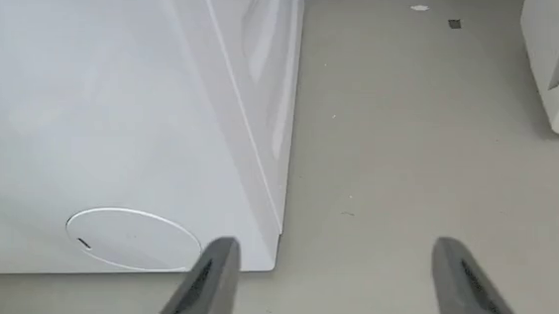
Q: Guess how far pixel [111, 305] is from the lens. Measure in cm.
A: 50 cm
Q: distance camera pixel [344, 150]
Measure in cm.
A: 59 cm
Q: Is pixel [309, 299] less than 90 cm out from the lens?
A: yes
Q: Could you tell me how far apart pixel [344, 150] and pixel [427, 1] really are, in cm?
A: 33 cm
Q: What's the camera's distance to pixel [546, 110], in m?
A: 0.54 m
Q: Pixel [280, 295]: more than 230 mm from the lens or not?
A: yes
